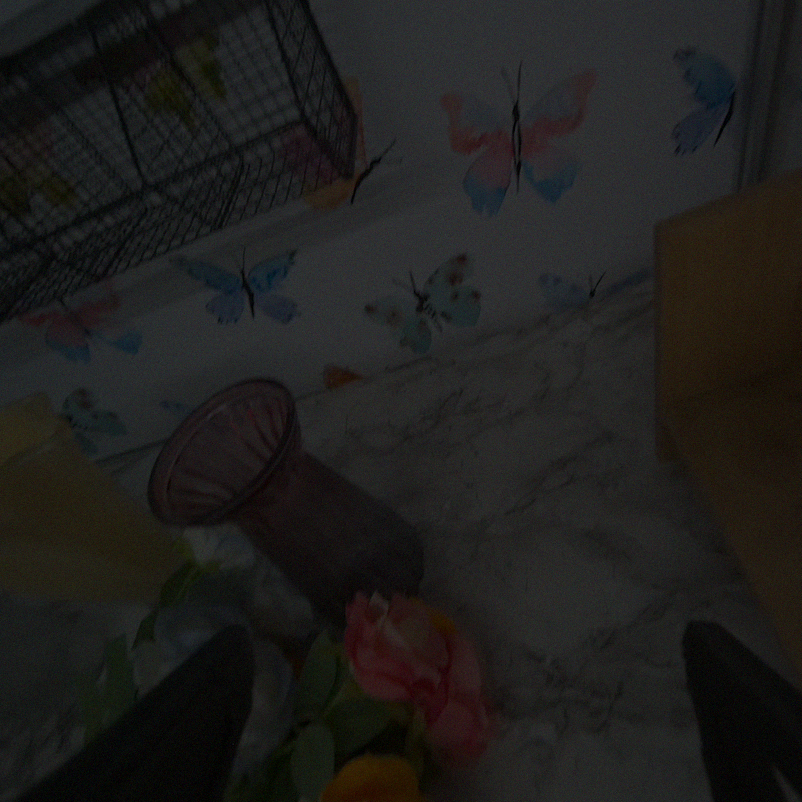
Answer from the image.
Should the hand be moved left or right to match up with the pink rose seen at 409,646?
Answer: Left, that's it.
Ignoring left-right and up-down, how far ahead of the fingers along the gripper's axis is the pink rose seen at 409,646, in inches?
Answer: Something like 5.0 in.
